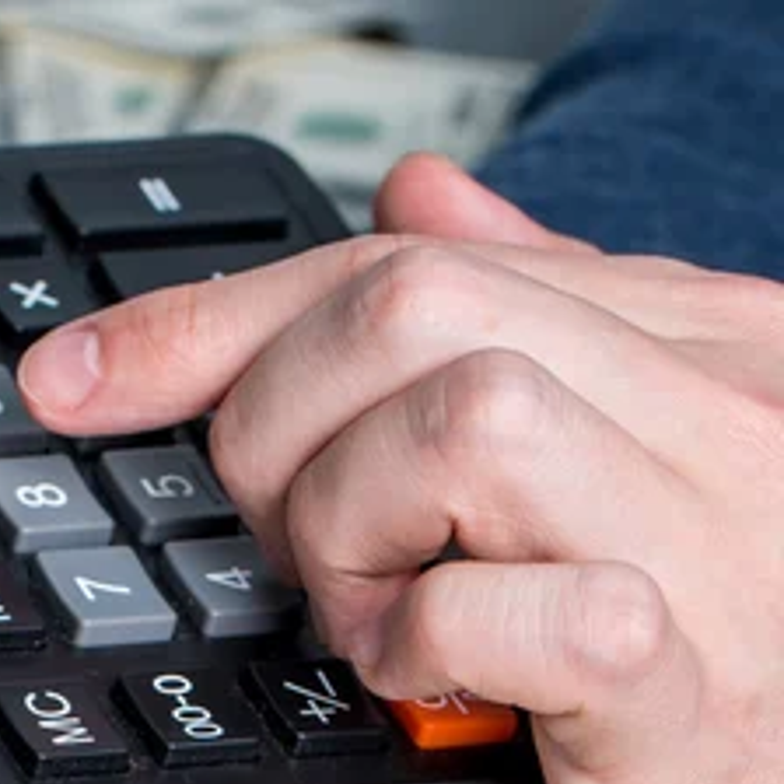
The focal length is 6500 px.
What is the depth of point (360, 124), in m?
1.27
